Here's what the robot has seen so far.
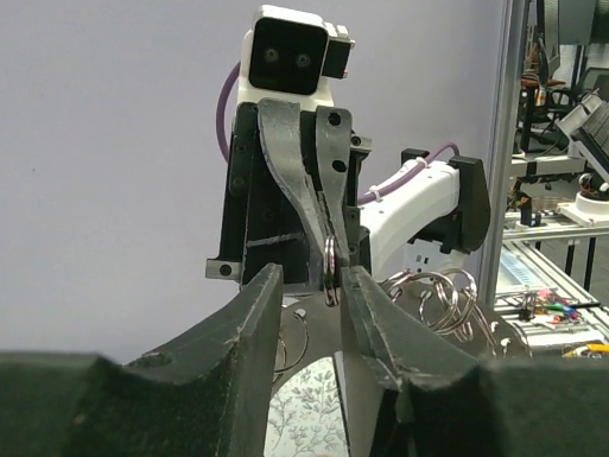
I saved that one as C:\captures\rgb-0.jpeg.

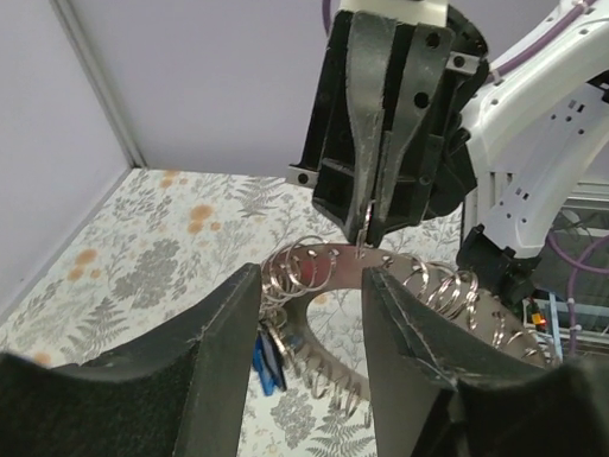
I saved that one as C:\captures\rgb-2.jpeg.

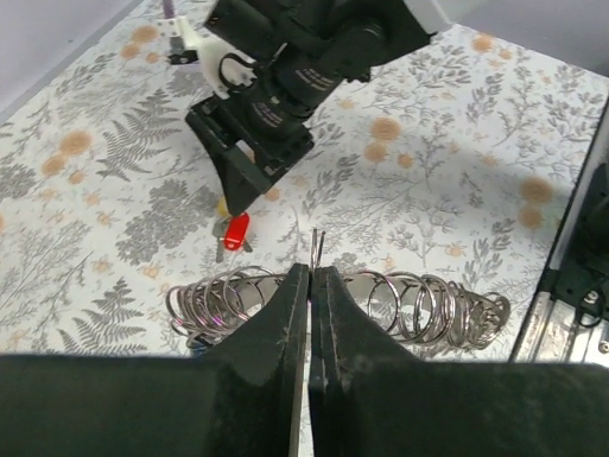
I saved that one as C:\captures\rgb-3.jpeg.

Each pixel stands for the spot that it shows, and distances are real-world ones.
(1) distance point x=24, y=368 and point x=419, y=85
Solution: Going straight from point x=24, y=368 to point x=419, y=85 covers 66.4 cm.
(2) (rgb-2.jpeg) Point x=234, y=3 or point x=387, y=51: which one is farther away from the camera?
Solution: Measured from the camera, the farther of point x=234, y=3 and point x=387, y=51 is point x=234, y=3.
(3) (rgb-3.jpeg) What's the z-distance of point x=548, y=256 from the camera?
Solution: Measured from the camera, point x=548, y=256 is 51.9 cm away.
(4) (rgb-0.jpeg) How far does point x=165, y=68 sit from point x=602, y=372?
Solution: The vector from point x=602, y=372 to point x=165, y=68 has a length of 76.4 cm.
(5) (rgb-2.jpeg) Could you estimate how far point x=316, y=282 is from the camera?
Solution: Point x=316, y=282 appears at a camera distance of 17.2 cm.
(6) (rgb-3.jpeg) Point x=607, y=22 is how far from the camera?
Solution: In camera coordinates, point x=607, y=22 has a depth of 63.0 cm.
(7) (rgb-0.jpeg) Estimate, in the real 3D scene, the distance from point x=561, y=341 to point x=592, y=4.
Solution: Point x=561, y=341 and point x=592, y=4 are 468.2 cm apart.
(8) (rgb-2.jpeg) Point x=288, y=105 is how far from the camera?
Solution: Seen from the camera, point x=288, y=105 lies at a depth of 86.7 cm.
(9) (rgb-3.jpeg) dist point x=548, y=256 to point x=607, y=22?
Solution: As the crow flies, point x=548, y=256 to point x=607, y=22 is 37.6 cm.
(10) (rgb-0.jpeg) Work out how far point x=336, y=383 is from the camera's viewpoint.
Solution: From where the picture was taken, point x=336, y=383 is about 80.3 cm away.
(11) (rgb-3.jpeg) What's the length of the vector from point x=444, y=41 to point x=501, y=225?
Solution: The distance of point x=444, y=41 from point x=501, y=225 is about 31.3 cm.
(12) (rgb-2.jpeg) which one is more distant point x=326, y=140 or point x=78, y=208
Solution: Of point x=326, y=140 and point x=78, y=208, the more remote from the camera is point x=78, y=208.
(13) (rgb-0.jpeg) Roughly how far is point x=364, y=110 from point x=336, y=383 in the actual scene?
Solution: The estimated distance from point x=336, y=383 to point x=364, y=110 is 46.5 cm.
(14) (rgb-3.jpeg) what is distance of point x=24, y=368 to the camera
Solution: From where the picture was taken, point x=24, y=368 is about 3.4 cm away.
